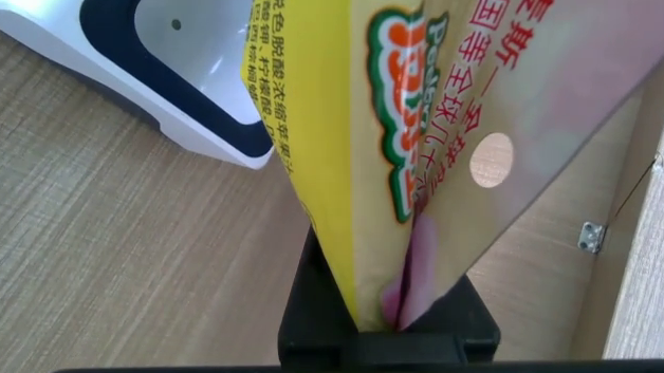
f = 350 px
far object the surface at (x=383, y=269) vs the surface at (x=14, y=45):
the surface at (x=14, y=45)
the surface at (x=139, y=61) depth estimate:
0.149 meters
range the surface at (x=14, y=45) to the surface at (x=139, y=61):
0.051 meters
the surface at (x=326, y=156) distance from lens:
0.058 meters
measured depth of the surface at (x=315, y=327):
0.069 meters
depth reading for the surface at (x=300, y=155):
0.062 meters
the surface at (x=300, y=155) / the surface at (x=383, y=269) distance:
0.026 meters
